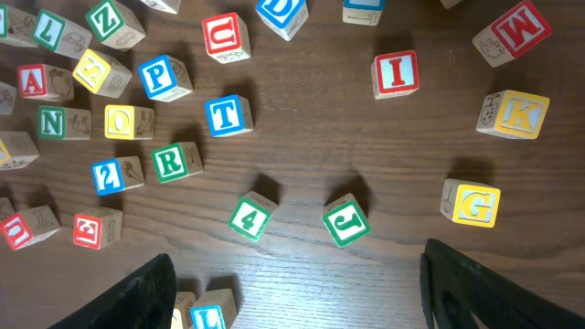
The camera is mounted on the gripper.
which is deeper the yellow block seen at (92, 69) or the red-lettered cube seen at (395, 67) the yellow block
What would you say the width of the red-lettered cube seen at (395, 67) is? 3.2 centimetres
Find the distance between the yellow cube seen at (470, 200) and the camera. 22.2 centimetres
